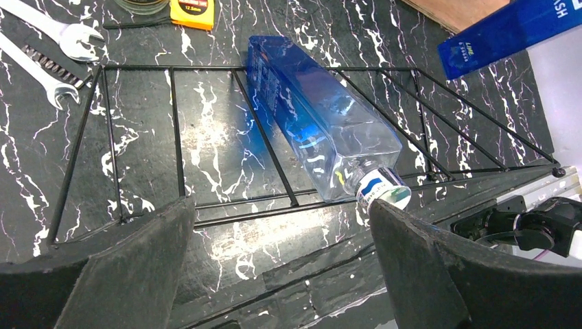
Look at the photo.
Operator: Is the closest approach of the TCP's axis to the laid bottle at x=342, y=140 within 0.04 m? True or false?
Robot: False.
